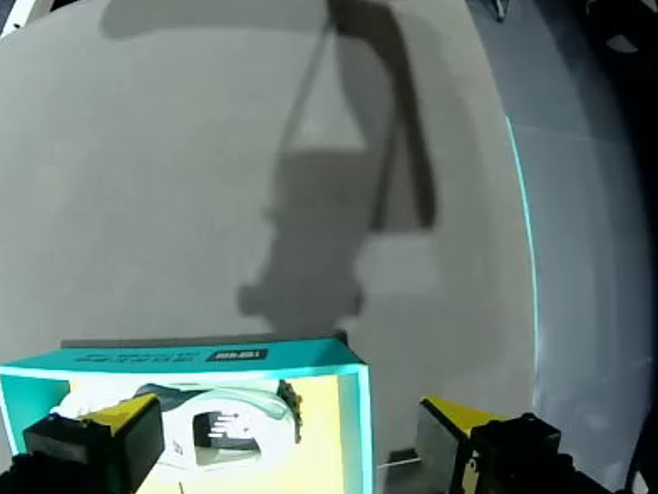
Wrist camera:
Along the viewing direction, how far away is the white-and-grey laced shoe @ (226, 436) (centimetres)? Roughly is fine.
32
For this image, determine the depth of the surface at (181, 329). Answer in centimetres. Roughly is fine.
38
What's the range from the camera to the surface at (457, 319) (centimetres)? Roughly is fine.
42
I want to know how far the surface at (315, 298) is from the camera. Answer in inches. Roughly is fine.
16
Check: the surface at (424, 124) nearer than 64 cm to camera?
Yes
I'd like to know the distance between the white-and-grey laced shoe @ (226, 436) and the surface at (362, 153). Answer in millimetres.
364
